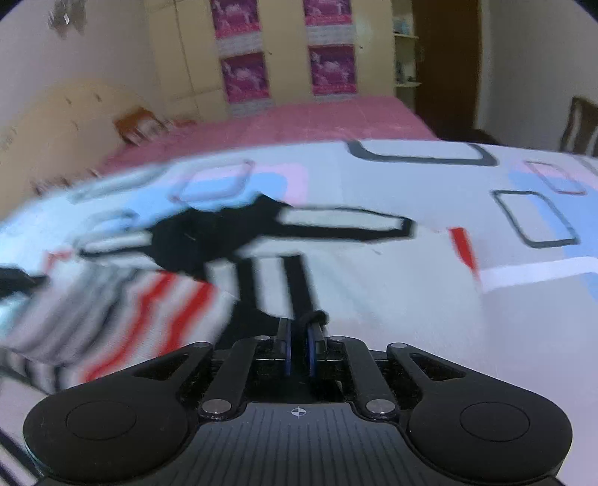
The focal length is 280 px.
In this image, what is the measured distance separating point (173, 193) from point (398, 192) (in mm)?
303

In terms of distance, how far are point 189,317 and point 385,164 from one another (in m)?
0.31

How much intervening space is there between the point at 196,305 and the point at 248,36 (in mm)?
2373

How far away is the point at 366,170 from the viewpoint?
1.141ft

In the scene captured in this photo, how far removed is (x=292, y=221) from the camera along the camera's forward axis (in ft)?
0.88

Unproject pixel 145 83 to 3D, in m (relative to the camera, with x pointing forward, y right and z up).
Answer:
(1.634, -1.225, 1.389)

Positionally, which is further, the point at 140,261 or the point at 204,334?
the point at 140,261

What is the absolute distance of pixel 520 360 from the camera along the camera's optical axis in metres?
0.13

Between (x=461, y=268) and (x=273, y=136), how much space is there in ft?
3.76

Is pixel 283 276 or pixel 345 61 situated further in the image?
pixel 345 61

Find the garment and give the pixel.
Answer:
(314,318)

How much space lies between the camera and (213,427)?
4.8 cm

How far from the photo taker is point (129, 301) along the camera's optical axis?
0.19m

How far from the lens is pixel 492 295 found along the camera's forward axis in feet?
0.58

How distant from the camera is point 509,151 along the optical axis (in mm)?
382

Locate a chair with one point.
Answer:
(579, 126)

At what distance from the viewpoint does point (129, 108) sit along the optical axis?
1.50 m

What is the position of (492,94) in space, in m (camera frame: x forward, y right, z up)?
(2.046, 2.055, 1.748)

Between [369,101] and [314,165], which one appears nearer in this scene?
[314,165]
